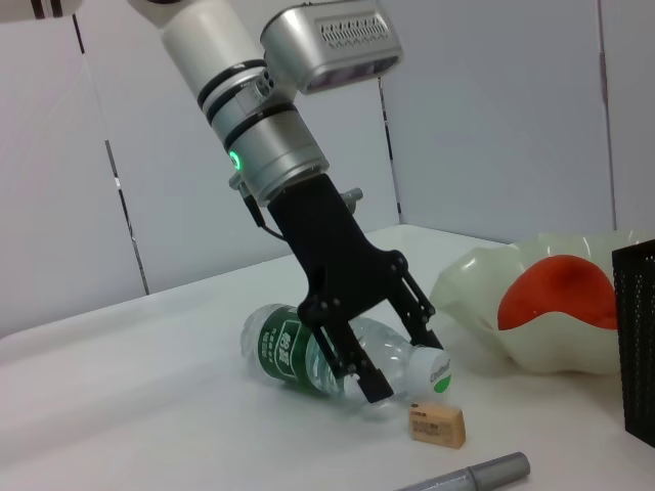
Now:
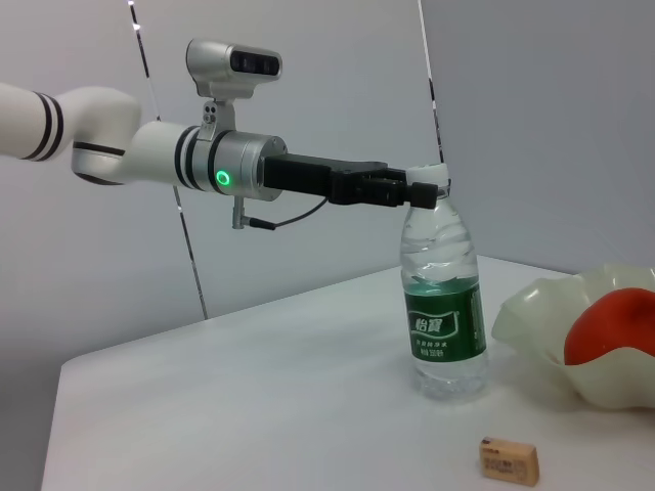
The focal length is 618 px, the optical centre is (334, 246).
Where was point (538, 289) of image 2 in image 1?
[475, 259]
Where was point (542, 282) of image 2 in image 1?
[479, 252]
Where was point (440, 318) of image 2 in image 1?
hidden
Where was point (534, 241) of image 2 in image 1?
[475, 212]
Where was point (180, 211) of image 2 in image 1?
[117, 184]
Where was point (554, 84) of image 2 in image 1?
[494, 54]
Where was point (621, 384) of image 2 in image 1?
[550, 347]
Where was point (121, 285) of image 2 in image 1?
[55, 261]
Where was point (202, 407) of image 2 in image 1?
[138, 383]
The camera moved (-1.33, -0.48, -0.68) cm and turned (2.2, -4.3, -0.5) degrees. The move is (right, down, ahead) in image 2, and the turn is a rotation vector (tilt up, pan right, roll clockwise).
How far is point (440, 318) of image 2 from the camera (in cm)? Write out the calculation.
Same point in image 1: hidden, so can't triangulate
Depth by eye ~ 47.8 cm
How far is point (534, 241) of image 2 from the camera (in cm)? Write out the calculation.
Same point in image 1: (475, 212)
Lens distortion: small
With the camera's turn undone = (475, 212) rotated by (-2.2, 4.3, 0.5) degrees = (525, 237)
Disparity in x = 525 - 534 = -9 px, too small to triangulate
Depth by eye ~ 81.4 cm
